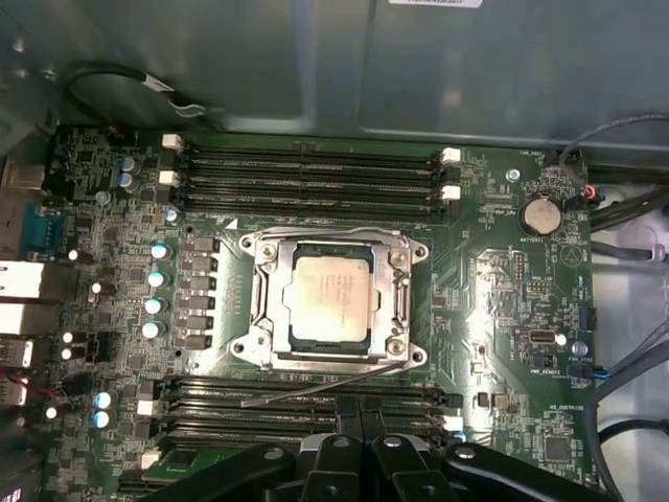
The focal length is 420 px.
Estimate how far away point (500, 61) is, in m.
0.162
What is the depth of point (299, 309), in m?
0.214
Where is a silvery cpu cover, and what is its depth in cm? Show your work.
Location: (274, 303)
Opposite edges: (323, 371), (325, 229)
Span in pixels = √((325 - 323)² + (371 - 229)²) = 142 px
Physical span ≈ 7.5 cm
Distance = focal length × physical span / span in pixels = 420 × 7.5 / 142 = 22.2 cm
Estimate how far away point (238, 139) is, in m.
0.234
